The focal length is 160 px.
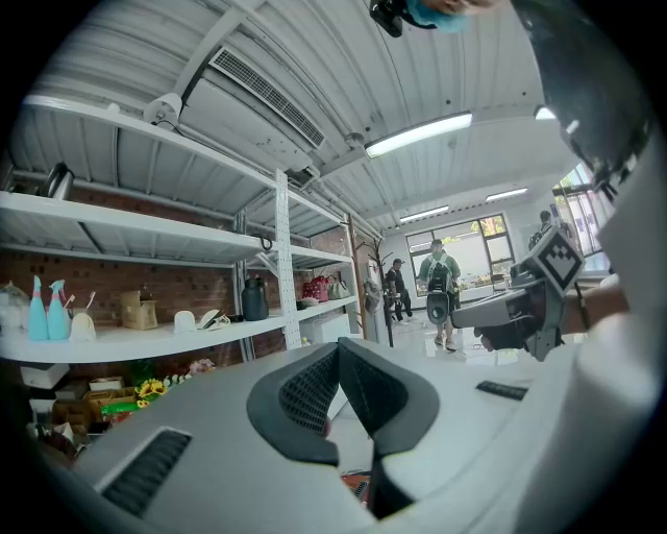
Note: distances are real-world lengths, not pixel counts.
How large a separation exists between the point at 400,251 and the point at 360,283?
4547 mm

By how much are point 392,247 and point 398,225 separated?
0.791 m

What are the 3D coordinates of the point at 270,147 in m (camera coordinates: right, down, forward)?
(-0.649, -1.169, 1.253)

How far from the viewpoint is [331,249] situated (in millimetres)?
2750

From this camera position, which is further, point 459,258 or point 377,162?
point 459,258

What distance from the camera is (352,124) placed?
142.1 centimetres

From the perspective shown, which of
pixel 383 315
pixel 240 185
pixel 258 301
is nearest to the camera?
pixel 258 301

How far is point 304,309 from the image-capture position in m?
1.028

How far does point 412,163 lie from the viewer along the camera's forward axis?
7.058 ft

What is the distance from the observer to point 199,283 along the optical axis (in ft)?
3.096

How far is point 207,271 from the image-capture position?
1008 millimetres

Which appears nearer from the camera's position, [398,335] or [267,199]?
[267,199]

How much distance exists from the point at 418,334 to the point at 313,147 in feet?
11.290

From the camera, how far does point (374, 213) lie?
12.089 feet

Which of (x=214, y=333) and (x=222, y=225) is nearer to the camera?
(x=214, y=333)

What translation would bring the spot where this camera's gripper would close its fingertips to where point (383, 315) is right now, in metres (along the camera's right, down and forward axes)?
(0.811, 0.812, 2.558)

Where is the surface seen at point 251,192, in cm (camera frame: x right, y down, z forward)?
(-59.1, -51.8, 95.4)

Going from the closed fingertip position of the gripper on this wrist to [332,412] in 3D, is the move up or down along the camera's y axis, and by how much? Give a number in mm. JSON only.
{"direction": "down", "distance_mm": 1090}

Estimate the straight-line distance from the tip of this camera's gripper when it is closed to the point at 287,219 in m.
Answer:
0.987

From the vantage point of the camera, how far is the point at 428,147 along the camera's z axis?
1792 mm

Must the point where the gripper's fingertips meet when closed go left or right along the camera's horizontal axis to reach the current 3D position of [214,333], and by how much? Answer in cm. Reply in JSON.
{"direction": "left", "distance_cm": 47.9}

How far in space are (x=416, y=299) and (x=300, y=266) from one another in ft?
14.787

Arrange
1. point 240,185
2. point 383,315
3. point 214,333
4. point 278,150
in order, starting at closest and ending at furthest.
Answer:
point 214,333, point 240,185, point 278,150, point 383,315

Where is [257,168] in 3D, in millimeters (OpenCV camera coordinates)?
(-831, -1038, 1395)

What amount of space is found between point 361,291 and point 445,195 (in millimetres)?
3327

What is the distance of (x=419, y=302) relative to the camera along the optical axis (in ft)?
15.884

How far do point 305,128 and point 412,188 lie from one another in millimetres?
2561
